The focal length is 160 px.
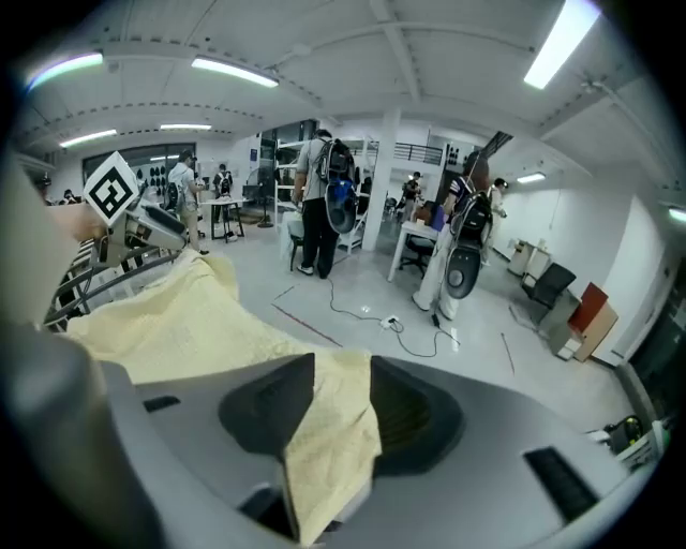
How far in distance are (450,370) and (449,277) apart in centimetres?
79.2

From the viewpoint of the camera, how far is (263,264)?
2.088 m

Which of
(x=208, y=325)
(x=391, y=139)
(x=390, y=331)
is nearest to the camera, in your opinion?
(x=208, y=325)

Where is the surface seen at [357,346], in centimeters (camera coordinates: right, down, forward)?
(8.2, 52.9, 115.7)

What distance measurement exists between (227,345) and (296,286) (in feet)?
5.376

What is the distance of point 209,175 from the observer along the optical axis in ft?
11.570

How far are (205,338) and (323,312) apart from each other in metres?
1.326

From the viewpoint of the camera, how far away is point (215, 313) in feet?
0.571

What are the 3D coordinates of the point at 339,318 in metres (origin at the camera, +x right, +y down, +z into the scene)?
(-0.065, 0.374, 1.393)

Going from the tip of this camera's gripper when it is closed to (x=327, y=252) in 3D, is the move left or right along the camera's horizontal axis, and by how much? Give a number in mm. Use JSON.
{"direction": "left", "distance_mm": 207}

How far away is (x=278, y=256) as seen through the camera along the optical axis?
7.718ft

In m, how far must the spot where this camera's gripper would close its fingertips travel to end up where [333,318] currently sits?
1.322

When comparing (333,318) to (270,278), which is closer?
(333,318)

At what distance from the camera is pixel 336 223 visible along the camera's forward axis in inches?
54.38

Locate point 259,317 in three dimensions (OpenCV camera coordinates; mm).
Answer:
(-744, 354, 1265)

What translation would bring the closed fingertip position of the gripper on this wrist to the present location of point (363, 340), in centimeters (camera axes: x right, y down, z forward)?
(14.3, 45.0, 111.1)

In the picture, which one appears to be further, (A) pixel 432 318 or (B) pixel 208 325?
(A) pixel 432 318

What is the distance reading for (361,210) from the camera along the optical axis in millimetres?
2938

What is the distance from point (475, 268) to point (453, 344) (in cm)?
70.9

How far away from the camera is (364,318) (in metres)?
1.434

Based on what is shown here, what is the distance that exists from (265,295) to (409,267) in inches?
87.17

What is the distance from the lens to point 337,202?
1.362m

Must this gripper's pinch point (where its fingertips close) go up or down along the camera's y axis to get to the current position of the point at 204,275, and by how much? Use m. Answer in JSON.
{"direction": "up", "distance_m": 0.056}

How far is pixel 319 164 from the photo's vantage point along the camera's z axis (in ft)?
4.023

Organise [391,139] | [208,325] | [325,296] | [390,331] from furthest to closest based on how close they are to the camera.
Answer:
[391,139], [325,296], [390,331], [208,325]

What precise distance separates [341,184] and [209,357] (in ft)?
4.821

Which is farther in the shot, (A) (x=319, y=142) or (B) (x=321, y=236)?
(B) (x=321, y=236)
